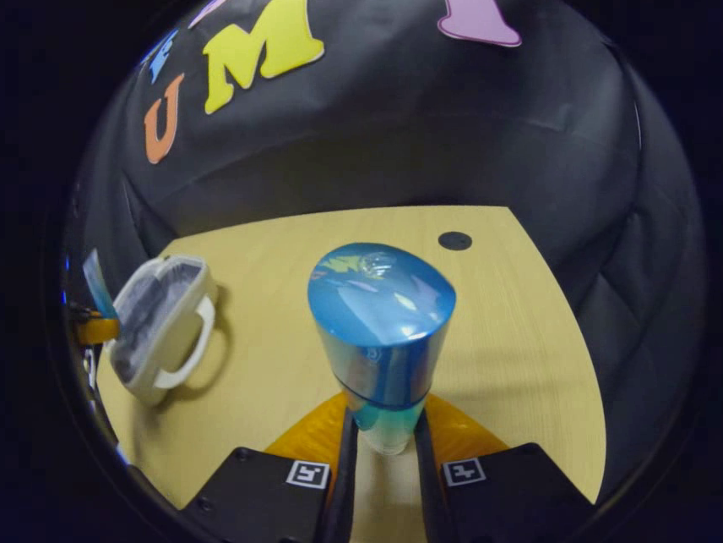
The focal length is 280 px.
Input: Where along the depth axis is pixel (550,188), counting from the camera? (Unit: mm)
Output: 529 mm
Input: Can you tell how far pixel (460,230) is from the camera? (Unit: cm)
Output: 49.2 cm
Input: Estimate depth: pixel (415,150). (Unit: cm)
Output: 52.6 cm
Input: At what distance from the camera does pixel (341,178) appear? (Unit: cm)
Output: 59.6 cm
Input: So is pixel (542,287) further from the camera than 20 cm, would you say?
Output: yep
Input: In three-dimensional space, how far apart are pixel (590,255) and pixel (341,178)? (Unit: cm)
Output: 77.4 cm
